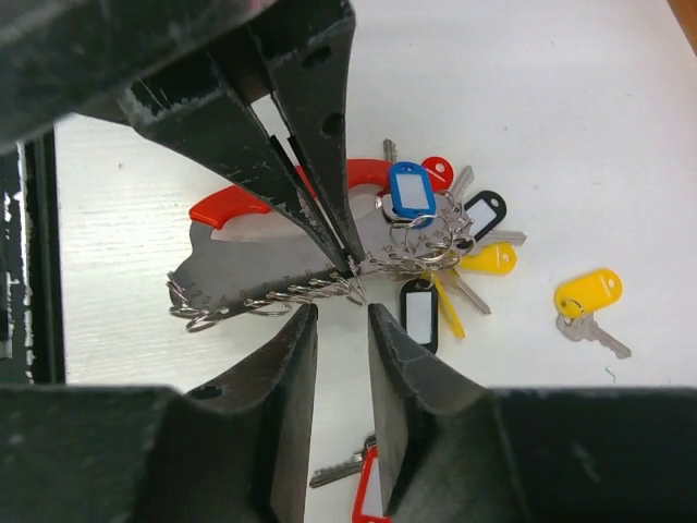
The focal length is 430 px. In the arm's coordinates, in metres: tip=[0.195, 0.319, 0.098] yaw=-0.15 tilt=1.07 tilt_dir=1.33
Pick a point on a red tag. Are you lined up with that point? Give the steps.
Red tag: at (368, 498)
Spot straight below the gripper: (318, 320)
Error right in the picture ≈ 0.028 m
Error up in the picture ≈ -0.094 m
Picture right, in the arm's axes = (cos(yaw), sin(yaw)) = (cos(-0.15), sin(-0.15)) = (0.989, -0.149)
Picture up, in the arm's axes = (-sin(yaw), cos(yaw)) = (0.149, 0.989)
Move = error right × picture right + error up × picture up = 0.028 × (0.989, -0.149) + (-0.094) × (0.149, 0.989) = (0.014, -0.097) m
Target = tip + move = (0.195, 0.319) + (0.014, -0.097) = (0.209, 0.222) m
Distance to move = √(0.014² + (-0.097)²) = 0.098 m
Lined up (within 0.02 m)? 0.098 ≥ 0.02, so no
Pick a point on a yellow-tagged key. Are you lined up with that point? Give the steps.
Yellow-tagged key: at (594, 291)
Spot straight below the gripper: (318, 320)
Error right in the picture ≈ 0.169 m
Error up in the picture ≈ 0.018 m
Picture right, in the arm's axes = (cos(yaw), sin(yaw)) = (cos(-0.15), sin(-0.15)) = (0.989, -0.149)
Picture up, in the arm's axes = (-sin(yaw), cos(yaw)) = (0.149, 0.989)
Move = error right × picture right + error up × picture up = 0.169 × (0.989, -0.149) + 0.018 × (0.149, 0.989) = (0.170, -0.007) m
Target = tip + move = (0.195, 0.319) + (0.170, -0.007) = (0.365, 0.312) m
Distance to move = √(0.170² + (-0.007)²) = 0.170 m
Lined up (within 0.02 m)? 0.170 ≥ 0.02, so no
